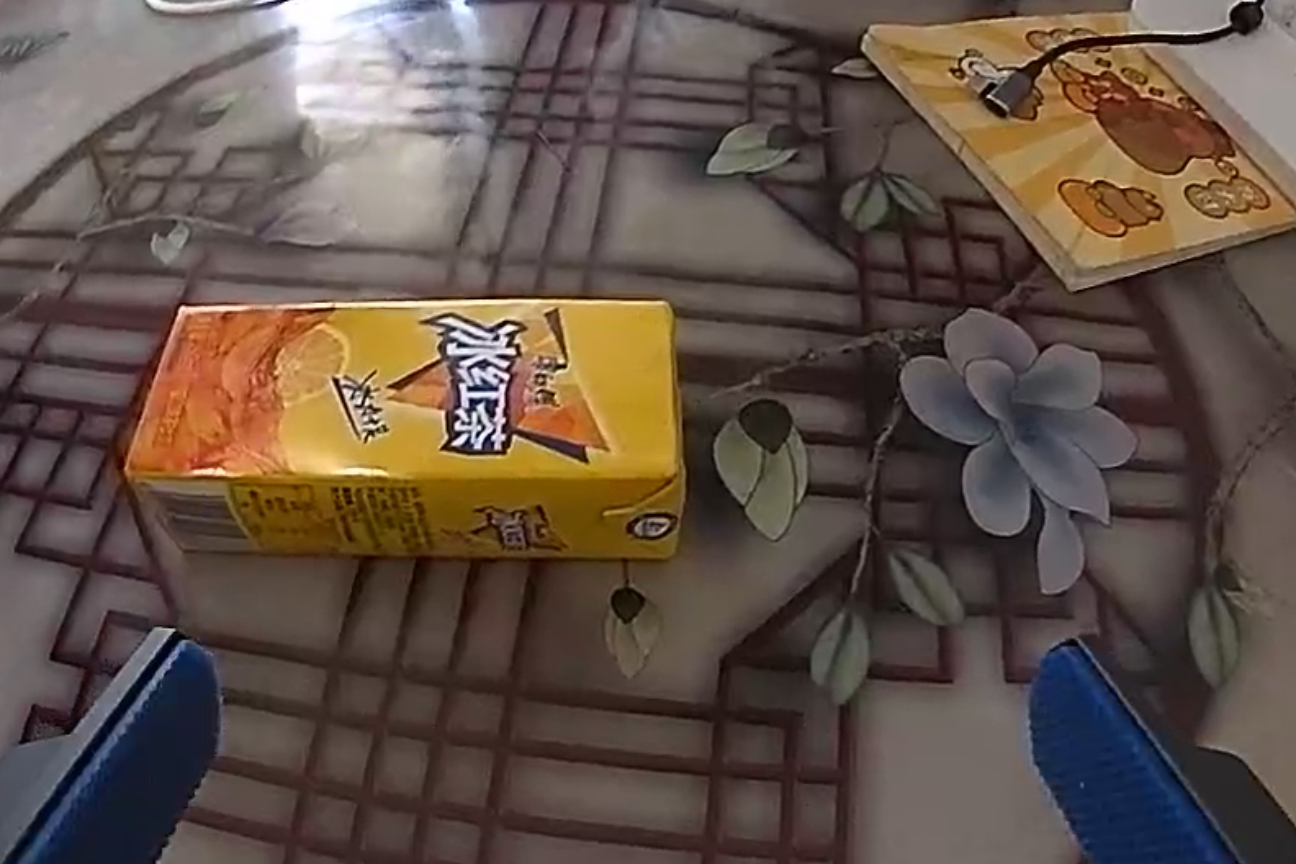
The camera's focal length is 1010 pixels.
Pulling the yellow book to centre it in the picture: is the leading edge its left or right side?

left

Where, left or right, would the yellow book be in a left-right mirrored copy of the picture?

left

